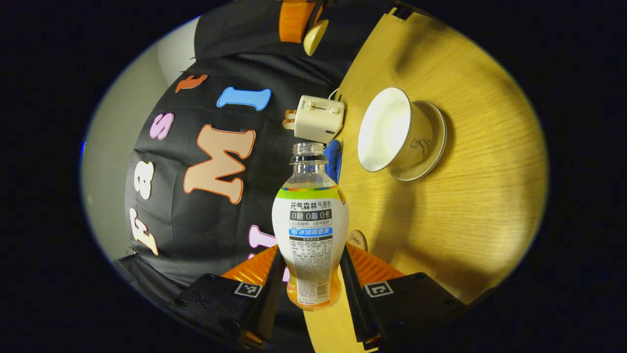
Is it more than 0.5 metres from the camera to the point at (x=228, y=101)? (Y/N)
Y

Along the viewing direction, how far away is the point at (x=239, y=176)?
Approximately 0.623 metres

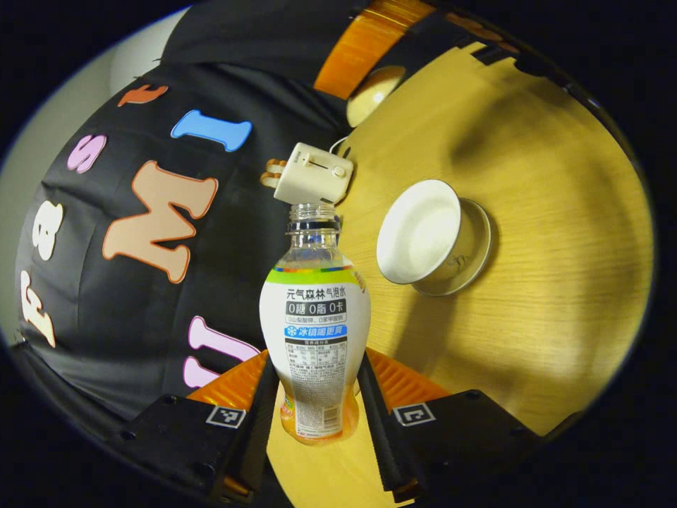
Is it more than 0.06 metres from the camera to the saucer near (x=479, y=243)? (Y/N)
Y

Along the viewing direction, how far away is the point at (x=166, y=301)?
Approximately 0.497 metres

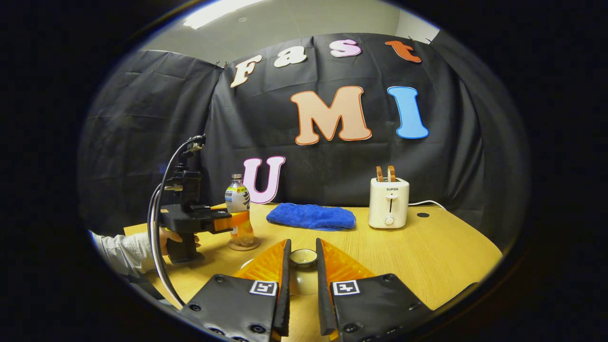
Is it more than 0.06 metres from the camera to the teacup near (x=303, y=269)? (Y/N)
Y

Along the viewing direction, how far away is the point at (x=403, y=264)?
Approximately 0.220 metres

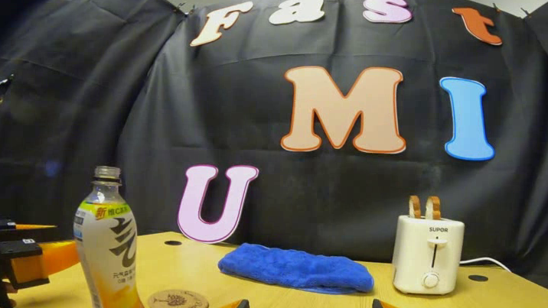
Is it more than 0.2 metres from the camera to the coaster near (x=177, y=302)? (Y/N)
Y

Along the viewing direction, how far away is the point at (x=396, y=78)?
Approximately 0.694 metres

